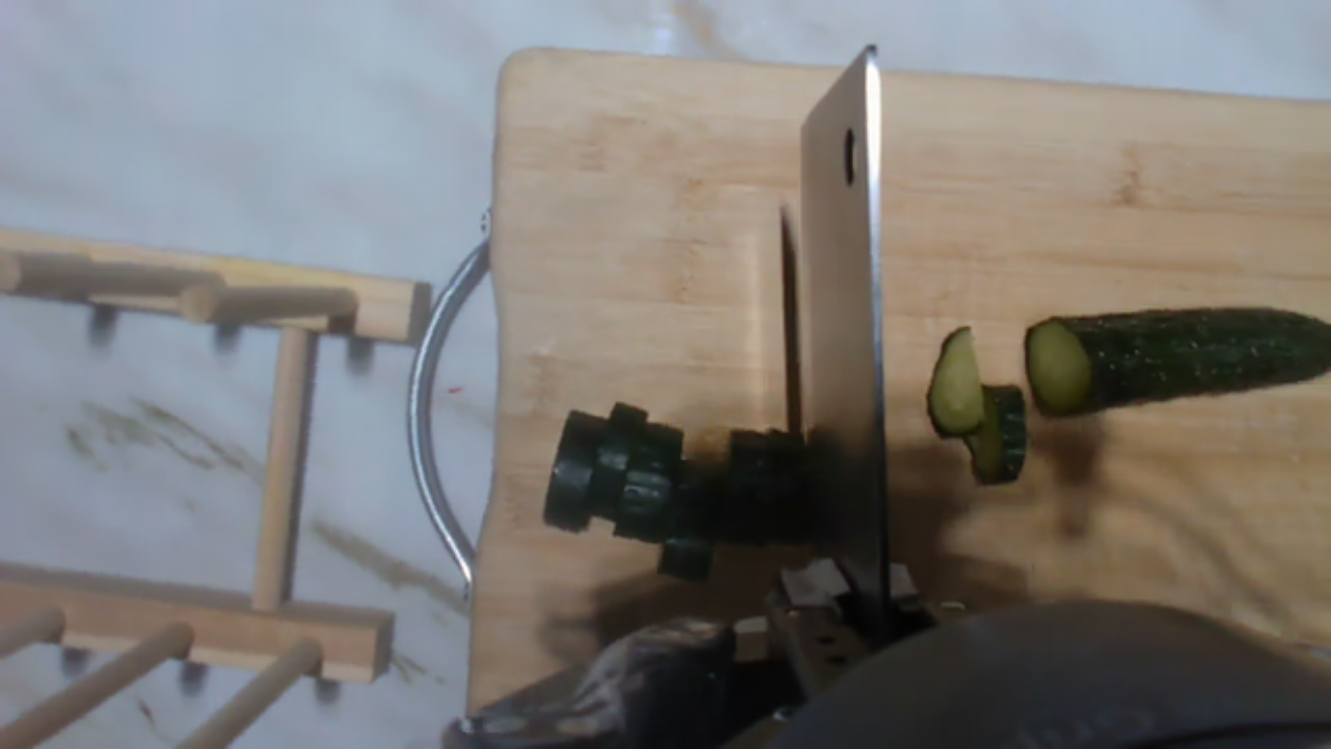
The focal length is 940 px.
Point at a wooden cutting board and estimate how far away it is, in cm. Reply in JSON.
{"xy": [1084, 198], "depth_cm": 30.5}
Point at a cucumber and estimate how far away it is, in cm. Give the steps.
Location: (1157, 354)
Edge pixels: (1175, 311), (1181, 396)
Span in the image = √((1181 − 1175)² + (396 − 311)²) = 85 px
Real span ≈ 2.6 cm
Distance from the camera = focal length × real span ÷ span in the image = 940 × 2.6 ÷ 85 = 28.8 cm
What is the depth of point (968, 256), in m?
0.306
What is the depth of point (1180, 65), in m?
0.321
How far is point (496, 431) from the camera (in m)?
0.311
